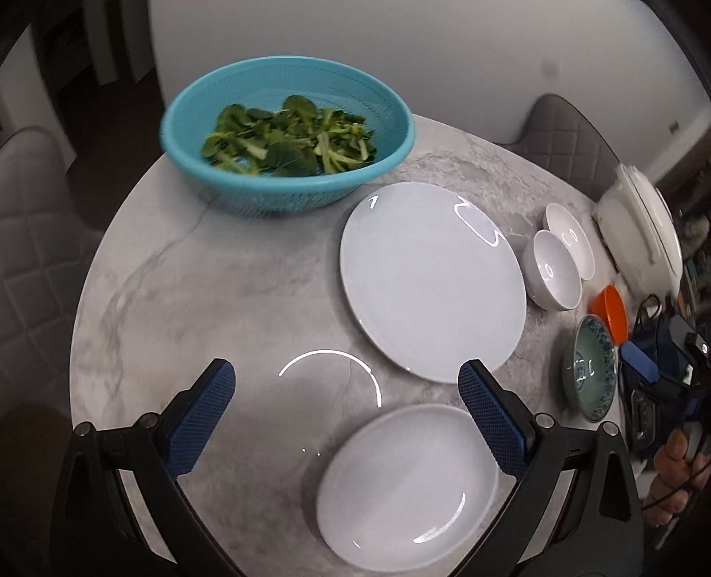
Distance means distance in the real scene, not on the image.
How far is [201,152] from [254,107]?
0.107 metres

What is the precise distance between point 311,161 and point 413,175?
14.0 cm

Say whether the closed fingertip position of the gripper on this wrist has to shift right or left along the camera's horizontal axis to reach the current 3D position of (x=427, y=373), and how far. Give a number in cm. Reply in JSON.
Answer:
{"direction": "right", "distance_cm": 7.6}

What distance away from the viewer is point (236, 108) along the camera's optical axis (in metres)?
0.263

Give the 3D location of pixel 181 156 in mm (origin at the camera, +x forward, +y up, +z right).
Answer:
(166, 100, -127)

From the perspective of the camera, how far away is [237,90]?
0.259m

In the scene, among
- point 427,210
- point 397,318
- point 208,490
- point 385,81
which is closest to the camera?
point 208,490

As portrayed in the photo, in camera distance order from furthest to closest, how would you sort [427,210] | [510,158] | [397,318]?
[510,158] > [427,210] > [397,318]

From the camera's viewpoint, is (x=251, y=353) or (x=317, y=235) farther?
(x=317, y=235)

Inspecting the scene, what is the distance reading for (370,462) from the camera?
203mm

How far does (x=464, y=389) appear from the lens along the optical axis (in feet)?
0.343

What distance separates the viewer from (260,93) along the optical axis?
0.933 ft

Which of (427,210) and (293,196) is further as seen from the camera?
(427,210)

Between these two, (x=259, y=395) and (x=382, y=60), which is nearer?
(x=259, y=395)

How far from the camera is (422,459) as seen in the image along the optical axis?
0.213m

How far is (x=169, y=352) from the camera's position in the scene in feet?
0.645

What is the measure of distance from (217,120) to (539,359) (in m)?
0.499

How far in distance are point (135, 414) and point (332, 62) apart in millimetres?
452

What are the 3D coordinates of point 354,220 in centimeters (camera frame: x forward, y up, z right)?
(28.6, 6.9, 0.7)

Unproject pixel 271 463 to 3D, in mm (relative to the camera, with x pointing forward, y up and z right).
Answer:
(185, -145, -63)

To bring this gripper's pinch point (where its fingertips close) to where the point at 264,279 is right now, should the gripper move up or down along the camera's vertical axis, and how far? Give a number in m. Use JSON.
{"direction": "up", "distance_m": 0.041}

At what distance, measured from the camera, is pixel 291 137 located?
28.4 cm

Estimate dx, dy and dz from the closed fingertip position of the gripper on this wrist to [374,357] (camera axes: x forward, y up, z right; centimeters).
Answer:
(10.9, -2.9, 2.4)

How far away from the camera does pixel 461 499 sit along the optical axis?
201 millimetres

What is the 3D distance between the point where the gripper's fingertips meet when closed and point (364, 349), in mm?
112

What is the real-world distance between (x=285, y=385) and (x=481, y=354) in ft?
0.664

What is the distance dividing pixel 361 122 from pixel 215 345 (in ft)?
1.005
